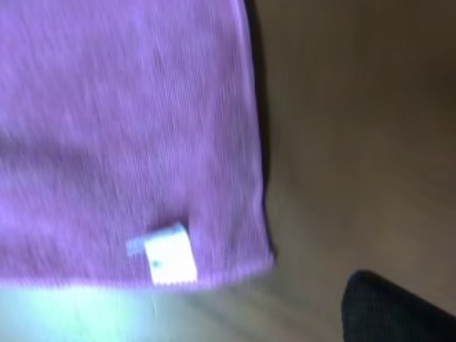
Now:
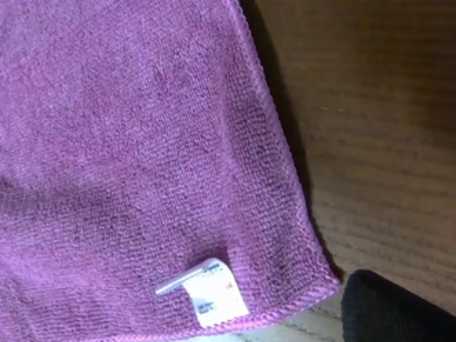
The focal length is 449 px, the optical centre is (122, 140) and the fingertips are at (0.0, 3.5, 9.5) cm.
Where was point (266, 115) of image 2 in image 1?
[249, 114]
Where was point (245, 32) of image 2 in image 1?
[246, 39]
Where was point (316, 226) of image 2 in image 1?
[265, 211]
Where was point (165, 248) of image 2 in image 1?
[135, 209]
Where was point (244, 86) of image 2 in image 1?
[235, 85]
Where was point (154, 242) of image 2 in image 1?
[126, 203]
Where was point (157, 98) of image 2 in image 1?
[152, 76]
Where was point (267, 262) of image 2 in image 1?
[223, 235]
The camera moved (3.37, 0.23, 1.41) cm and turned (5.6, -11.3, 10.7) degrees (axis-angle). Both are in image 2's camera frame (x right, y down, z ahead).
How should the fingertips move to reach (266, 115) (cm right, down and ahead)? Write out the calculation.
Match in image 1: (249, 114)
Lens distortion: small
Corrected for the turn = (249, 114) rotated by (-5.6, 11.3, -10.7) degrees = (347, 124)
Disparity in x = 347 − 266 = 81 px
Pixels from centre = 347 − 122 = 225 px
Depth = (focal length × move right − pixels from centre × move ahead) ÷ disparity = (449 × 3.37 − 225 × 1.41) ÷ 81 = (1513.13 − 317.25) ÷ 81 = 1195.88 ÷ 81 = 14.8 cm
Right of the camera = (x − centre x) × depth ÷ focal length = (266 − 122) × 14.8 ÷ 449 = 4.7 cm
Down from the camera = (y − centre y) × depth ÷ focal length = (115 − 140) × 14.8 ÷ 449 = -0.8 cm
From the fingertips = (right, down, depth) − fingertips = (4.7, -0.8, 14.8) − (0.0, 3.5, 9.5) = (4.7, -4.3, 5.3) cm
Between the fingers? no
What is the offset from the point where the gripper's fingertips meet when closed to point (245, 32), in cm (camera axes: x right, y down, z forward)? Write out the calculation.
Match in image 1: (246, 39)
Lens distortion: small
Corrected for the turn = (246, 39) rotated by (-5.6, 11.3, -10.7) degrees = (325, 48)
Disparity in x = 325 − 245 = 80 px
Pixels from centre = 325 − 122 = 203 px
Depth = (focal length × move right − pixels from centre × move ahead) ÷ disparity = (449 × 3.37 − 203 × 1.41) ÷ 80 = (1513.13 − 286.23) ÷ 80 = 1226.9 ÷ 80 = 15.3 cm
Right of the camera = (x − centre x) × depth ÷ focal length = (245 − 122) × 15.3 ÷ 449 = 4.2 cm
Down from the camera = (y − centre y) × depth ÷ focal length = (32 − 140) × 15.3 ÷ 449 = -3.7 cm
From the fingertips = (right, down, depth) − fingertips = (4.2, -3.7, 15.3) − (0.0, 3.5, 9.5) = (4.2, -7.2, 5.8) cm
Between the fingers? no
